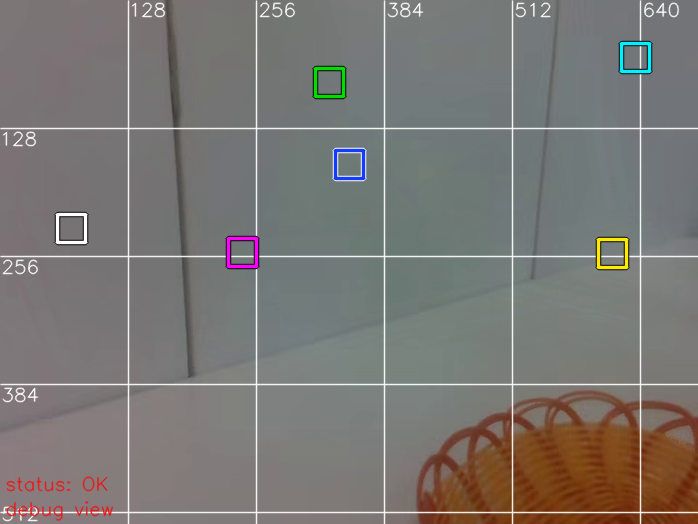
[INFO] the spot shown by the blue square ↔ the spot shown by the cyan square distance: 0.394 meters
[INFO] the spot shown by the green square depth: 0.477 meters
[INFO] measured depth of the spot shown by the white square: 0.393 meters
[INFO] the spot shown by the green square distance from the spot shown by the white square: 0.204 meters
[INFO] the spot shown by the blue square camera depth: 0.509 meters
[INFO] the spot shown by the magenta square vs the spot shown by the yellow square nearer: the spot shown by the magenta square
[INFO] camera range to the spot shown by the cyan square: 0.713 meters
